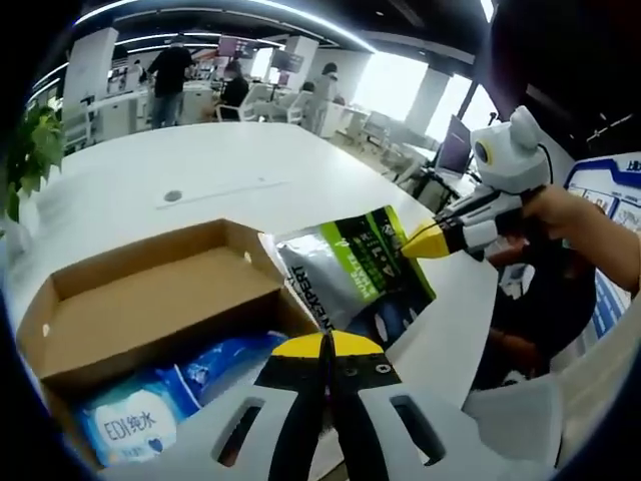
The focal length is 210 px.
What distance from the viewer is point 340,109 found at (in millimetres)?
3770

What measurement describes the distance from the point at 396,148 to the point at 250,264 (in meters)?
2.513

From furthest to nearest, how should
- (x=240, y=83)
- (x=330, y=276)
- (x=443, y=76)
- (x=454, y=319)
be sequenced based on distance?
1. (x=443, y=76)
2. (x=240, y=83)
3. (x=454, y=319)
4. (x=330, y=276)

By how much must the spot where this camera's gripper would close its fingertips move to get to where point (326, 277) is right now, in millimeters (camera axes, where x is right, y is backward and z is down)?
(1, -28, -22)

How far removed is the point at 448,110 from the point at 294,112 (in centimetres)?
323.9

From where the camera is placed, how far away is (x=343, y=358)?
0.077 m

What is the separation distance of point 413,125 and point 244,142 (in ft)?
14.970

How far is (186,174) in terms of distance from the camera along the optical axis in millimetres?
400

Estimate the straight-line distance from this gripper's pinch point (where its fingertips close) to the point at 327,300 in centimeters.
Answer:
2.4

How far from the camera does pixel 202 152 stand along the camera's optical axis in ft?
1.652

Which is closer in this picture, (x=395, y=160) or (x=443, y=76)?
(x=395, y=160)

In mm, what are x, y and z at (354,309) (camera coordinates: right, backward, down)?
(19, -155, 54)

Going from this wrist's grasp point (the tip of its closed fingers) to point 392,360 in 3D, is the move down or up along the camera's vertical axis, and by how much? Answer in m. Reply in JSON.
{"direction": "down", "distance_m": 0.111}

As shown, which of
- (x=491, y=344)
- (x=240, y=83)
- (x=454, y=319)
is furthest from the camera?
(x=240, y=83)

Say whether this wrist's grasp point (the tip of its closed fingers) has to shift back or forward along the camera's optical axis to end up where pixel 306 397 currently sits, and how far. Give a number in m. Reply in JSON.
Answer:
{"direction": "back", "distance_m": 0.069}

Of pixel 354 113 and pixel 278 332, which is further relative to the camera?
pixel 354 113

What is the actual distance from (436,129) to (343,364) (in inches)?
193.40

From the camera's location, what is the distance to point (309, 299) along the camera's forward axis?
0.467ft

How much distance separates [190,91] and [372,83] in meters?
4.301

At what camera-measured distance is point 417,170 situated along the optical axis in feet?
6.822

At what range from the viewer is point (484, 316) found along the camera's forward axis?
0.355 meters

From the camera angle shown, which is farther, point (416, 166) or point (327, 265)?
point (416, 166)

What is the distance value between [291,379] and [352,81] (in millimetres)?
6164

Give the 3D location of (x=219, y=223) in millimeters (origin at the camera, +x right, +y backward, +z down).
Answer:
(-149, -263, -20)

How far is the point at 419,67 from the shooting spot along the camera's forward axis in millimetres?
3373

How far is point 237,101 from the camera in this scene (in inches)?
76.79

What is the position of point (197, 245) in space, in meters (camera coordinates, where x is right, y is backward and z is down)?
(-0.176, -0.246, 0.009)
